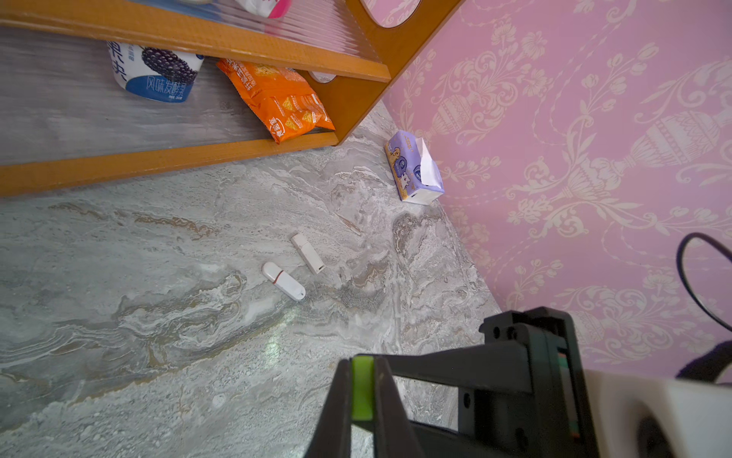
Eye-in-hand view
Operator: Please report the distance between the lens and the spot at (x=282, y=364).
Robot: Roughly 27.2 centimeters.
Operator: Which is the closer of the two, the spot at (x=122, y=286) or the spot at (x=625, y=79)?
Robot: Looks like the spot at (x=122, y=286).
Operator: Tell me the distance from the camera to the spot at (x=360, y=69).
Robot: It's about 31.0 centimeters away.
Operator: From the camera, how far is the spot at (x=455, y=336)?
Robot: That's 47.5 centimeters.
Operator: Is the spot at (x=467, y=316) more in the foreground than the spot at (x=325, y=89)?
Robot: no
